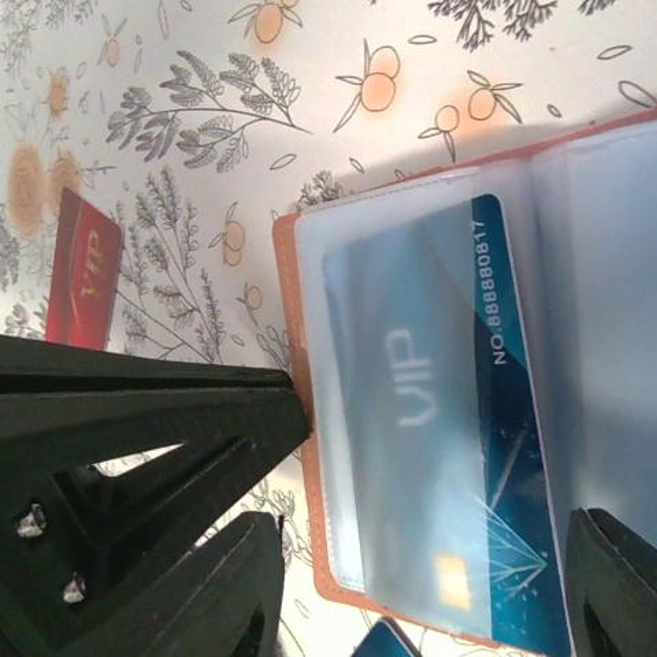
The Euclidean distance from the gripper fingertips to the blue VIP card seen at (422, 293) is 4.9 cm.
